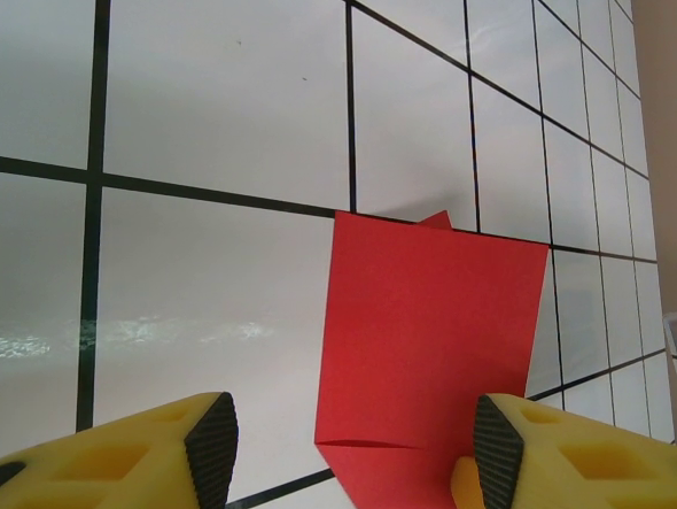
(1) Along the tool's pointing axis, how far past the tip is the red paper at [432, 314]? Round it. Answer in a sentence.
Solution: For the fingertips to be even with the red paper at [432, 314], the arm must advance 0.10 m.
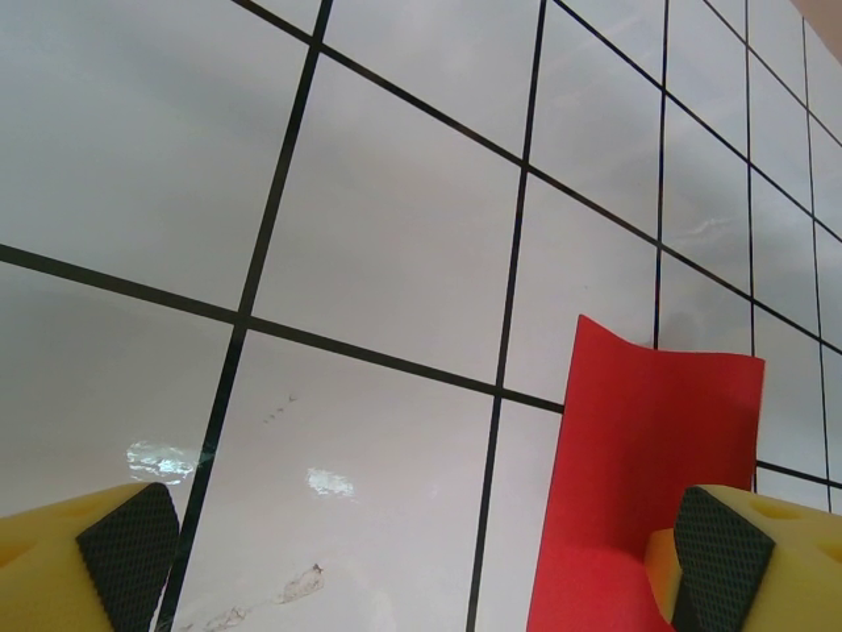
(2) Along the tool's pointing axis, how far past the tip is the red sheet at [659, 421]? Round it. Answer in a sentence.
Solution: For the fingertips to be even with the red sheet at [659, 421], the arm must advance 0.13 m.
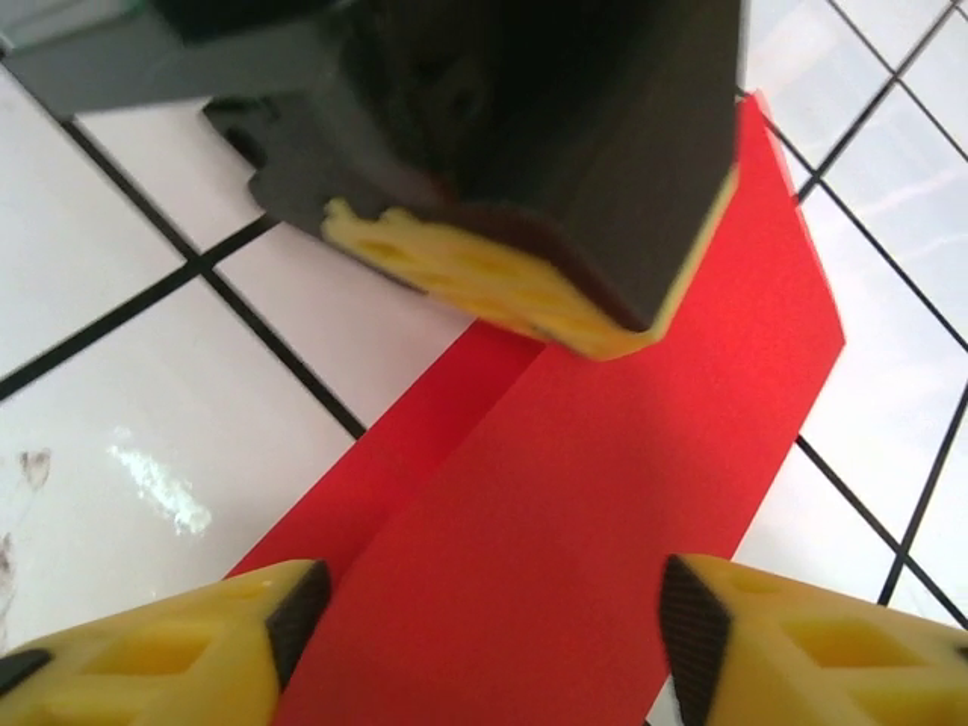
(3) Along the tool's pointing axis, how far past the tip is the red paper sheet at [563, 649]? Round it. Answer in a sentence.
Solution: For the fingertips to be even with the red paper sheet at [563, 649], the arm must advance 0.02 m.
